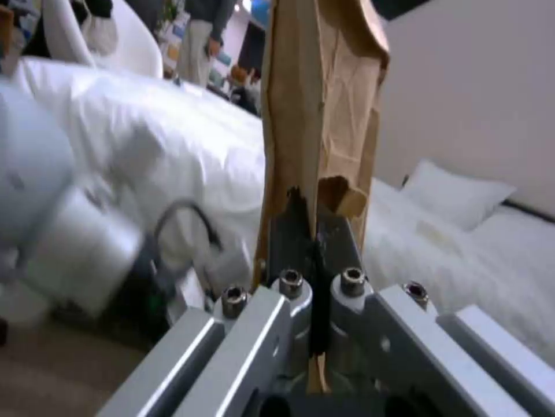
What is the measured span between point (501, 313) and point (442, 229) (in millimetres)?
371

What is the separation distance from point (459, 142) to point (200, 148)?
2.073 m

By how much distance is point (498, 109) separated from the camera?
5.902 ft

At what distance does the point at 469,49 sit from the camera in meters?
1.945

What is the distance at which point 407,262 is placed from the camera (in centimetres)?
71.9

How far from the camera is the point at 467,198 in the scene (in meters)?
1.625

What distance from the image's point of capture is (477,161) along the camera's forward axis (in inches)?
73.99

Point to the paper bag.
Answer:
(321,105)

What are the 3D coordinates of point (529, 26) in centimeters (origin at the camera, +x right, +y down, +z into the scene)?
(148.5, -80.8, 165.6)

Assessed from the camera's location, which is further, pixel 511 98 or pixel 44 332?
pixel 511 98

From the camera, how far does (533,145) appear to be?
156.4cm

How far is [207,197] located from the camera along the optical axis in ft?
1.953

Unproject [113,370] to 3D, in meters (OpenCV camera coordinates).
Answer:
(-0.444, 0.328, 0.758)

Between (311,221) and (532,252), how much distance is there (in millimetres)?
1506

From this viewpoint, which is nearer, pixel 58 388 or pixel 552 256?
pixel 58 388

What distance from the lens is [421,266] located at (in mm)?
735

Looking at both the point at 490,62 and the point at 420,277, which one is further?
the point at 490,62

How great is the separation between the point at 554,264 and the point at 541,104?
86.5 cm
